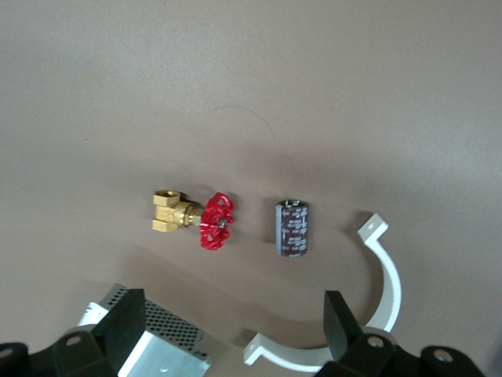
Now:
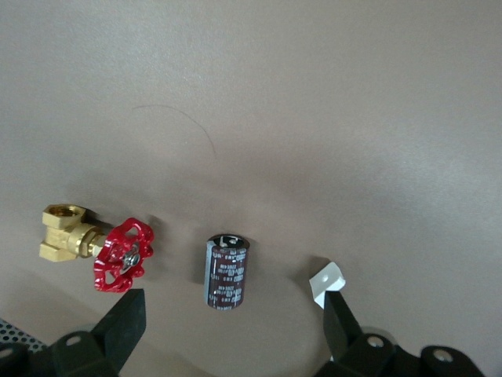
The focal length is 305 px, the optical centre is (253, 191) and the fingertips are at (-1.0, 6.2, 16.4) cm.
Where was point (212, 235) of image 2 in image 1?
[278, 201]
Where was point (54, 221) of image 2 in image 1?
[162, 200]
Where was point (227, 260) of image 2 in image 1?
[293, 216]
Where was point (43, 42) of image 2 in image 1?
[142, 71]
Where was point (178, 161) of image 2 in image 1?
[247, 148]
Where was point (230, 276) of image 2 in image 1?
[298, 229]
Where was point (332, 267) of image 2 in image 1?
[376, 217]
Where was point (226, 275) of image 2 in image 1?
[294, 228]
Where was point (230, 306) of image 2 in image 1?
[299, 253]
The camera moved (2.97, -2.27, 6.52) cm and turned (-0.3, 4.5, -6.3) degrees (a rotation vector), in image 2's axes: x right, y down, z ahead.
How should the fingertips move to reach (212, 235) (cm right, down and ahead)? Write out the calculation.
Match in image 1: (278, 201)
Lens distortion: small
Corrected for the turn = (278, 201) rotated by (0.3, -4.5, 6.3) degrees = (253, 201)
Shift in x = 253 − 212 = 41 px
Pixels from centre = 253 − 253 = 0 px
Depth = (focal length × move right − pixels from centre × move ahead) ÷ shift = (305 × 2.97 − 0 × 6.52) ÷ 41 = (905.85 − 0) ÷ 41 = 905.85 ÷ 41 = 22.1 cm
Right of the camera = (x − centre x) × depth ÷ focal length = (212 − 253) × 22.1 ÷ 305 = -3.0 cm
Down from the camera = (y − centre y) × depth ÷ focal length = (235 − 191) × 22.1 ÷ 305 = 3.2 cm
Offset = (right, down, depth) − fingertips = (-3.0, 3.2, 22.1) − (-1.0, 6.2, 16.4) = (-2.0, -3.0, 5.7) cm
Between the fingers? no
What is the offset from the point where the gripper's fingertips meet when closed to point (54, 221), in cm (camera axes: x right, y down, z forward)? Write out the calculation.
Match in image 1: (162, 200)
Lens distortion: small
Corrected for the turn = (162, 200) rotated by (0.3, -4.5, 6.3) degrees = (135, 187)
Shift in x = 135 − 54 = 81 px
Pixels from centre = 135 − 253 = -118 px
Depth = (focal length × move right − pixels from centre × move ahead) ÷ shift = (305 × 2.97 − (-118) × 6.52) ÷ 81 = (905.85 − (-769.36)) ÷ 81 = 1675.21 ÷ 81 = 20.7 cm
Right of the camera ≈ -13.7 cm
Down from the camera ≈ 2.0 cm
Offset = (right, down, depth) − fingertips = (-13.7, 2.0, 20.7) − (-1.0, 6.2, 16.4) = (-12.7, -4.2, 4.3) cm
Between the fingers? no
